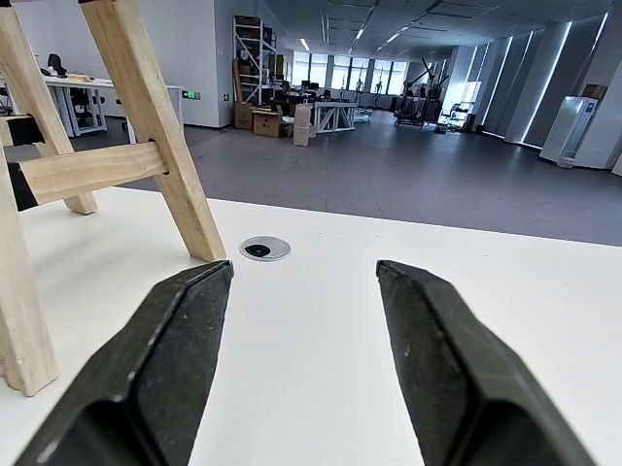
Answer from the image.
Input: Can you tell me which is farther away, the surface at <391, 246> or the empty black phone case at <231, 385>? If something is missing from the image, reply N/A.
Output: N/A
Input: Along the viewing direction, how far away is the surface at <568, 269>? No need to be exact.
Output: 36 centimetres
